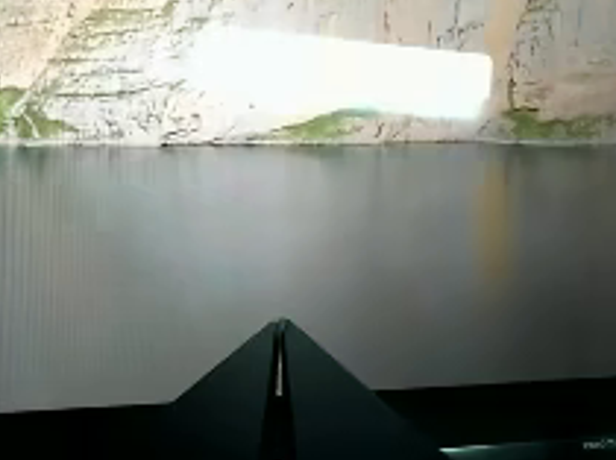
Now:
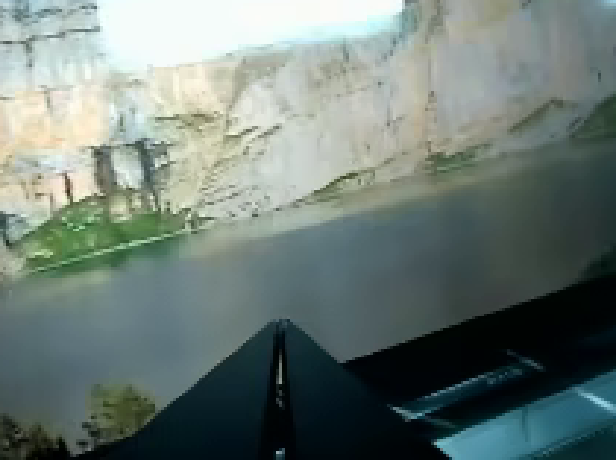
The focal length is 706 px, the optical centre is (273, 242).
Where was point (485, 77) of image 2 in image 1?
out of view
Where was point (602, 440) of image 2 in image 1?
out of view
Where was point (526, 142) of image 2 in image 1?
out of view
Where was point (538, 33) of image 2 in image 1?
out of view
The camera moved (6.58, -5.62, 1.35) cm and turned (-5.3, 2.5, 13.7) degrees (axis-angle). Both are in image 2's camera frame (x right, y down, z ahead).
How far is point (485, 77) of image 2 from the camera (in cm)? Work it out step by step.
Match in image 1: out of view, so can't triangulate
Estimated depth: about 43.9 cm
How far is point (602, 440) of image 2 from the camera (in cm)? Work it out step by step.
Match in image 1: out of view, so can't triangulate
Estimated depth: about 49.9 cm
